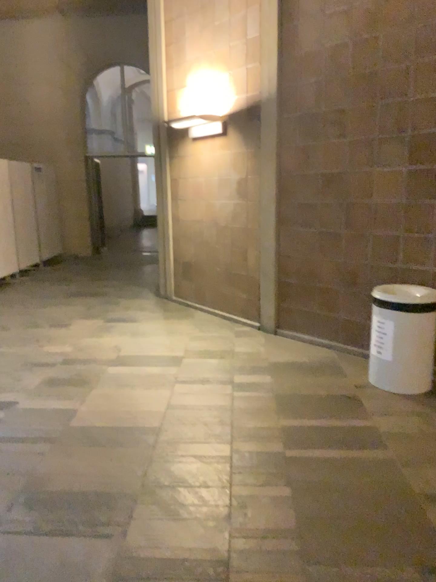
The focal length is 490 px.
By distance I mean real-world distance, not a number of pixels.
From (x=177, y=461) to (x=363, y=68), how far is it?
10.6 feet

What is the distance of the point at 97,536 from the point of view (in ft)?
6.88

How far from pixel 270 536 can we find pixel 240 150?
3745 mm

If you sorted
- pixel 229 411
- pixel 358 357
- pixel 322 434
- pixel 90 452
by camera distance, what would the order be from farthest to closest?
pixel 358 357 → pixel 229 411 → pixel 322 434 → pixel 90 452

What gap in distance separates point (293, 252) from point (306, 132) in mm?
1089

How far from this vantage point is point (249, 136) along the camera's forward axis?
482 centimetres

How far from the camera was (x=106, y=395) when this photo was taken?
351 centimetres

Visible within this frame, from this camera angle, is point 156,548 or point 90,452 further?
point 90,452

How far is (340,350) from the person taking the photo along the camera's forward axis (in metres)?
4.36

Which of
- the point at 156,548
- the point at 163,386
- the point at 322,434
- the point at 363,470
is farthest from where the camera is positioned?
the point at 163,386

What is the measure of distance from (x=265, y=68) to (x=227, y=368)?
9.05 feet

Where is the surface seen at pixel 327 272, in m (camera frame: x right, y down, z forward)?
(0.99, -0.11, 4.38)

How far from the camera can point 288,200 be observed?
4543 mm

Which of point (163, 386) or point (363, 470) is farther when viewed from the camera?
point (163, 386)

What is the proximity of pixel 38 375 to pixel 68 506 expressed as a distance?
70.8 inches

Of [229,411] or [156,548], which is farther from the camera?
[229,411]

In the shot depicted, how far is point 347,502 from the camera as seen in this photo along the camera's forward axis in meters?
2.31

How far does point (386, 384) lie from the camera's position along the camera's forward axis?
3.56 m

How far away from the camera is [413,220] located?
3.74 metres

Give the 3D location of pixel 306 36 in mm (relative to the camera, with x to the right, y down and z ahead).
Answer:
(765, -2120, 4160)

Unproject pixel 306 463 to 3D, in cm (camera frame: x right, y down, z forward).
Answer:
(49, 97, 264)

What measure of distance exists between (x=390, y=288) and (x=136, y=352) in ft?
7.33

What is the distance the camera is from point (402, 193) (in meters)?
3.77
